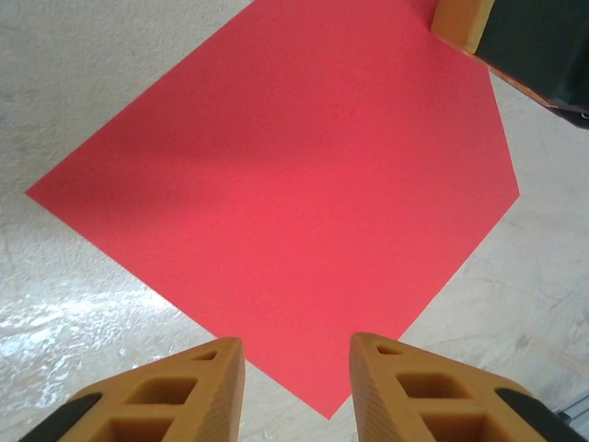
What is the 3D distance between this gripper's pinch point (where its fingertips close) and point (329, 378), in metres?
0.123

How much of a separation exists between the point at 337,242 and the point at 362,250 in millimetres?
18

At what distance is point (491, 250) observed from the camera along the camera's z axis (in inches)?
9.85

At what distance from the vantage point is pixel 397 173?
182 mm

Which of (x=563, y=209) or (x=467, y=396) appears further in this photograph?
(x=563, y=209)

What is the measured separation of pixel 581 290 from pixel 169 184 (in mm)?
412

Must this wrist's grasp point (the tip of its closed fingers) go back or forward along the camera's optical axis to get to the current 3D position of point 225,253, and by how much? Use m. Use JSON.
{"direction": "forward", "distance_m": 0.053}

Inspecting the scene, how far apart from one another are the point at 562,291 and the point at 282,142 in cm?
33.5

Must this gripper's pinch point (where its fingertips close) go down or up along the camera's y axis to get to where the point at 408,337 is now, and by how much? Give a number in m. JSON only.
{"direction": "down", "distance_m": 0.042}

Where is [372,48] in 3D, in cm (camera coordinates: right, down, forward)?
(3.5, -7.3, 15.3)

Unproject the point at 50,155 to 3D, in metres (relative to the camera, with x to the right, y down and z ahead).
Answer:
(-0.073, -0.019, 0.108)

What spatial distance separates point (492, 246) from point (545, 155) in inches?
2.90

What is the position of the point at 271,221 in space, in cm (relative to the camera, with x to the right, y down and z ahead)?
(-0.8, 0.1, 15.3)

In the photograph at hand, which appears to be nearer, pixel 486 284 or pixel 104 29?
pixel 104 29

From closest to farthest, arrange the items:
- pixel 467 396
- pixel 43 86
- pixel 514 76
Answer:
pixel 467 396 < pixel 43 86 < pixel 514 76

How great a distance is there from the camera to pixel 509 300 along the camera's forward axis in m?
0.286

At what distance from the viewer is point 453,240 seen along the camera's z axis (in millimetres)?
223

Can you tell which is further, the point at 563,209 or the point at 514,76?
the point at 563,209

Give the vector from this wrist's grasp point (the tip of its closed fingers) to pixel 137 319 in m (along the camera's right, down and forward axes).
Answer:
(-0.059, 0.004, 0.043)

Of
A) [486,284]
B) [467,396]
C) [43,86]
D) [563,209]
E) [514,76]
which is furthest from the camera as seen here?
[563,209]

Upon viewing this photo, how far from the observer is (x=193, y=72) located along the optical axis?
0.397 feet

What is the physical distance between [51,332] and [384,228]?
0.152m

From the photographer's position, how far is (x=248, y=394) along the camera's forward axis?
176mm

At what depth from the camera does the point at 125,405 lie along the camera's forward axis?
61 millimetres

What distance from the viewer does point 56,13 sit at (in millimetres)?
99

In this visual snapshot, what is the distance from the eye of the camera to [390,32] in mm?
155

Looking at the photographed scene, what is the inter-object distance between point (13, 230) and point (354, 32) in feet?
0.468
